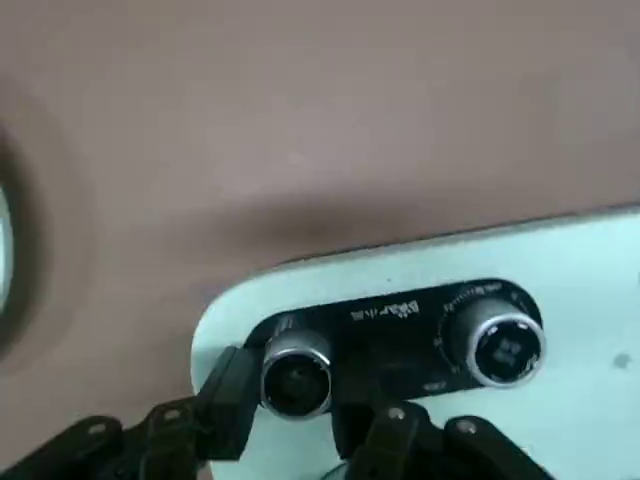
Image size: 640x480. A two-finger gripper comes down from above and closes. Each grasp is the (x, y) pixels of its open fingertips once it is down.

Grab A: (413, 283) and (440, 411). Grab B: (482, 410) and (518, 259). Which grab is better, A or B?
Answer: B

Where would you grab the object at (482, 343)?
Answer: [[443, 385], [529, 285]]

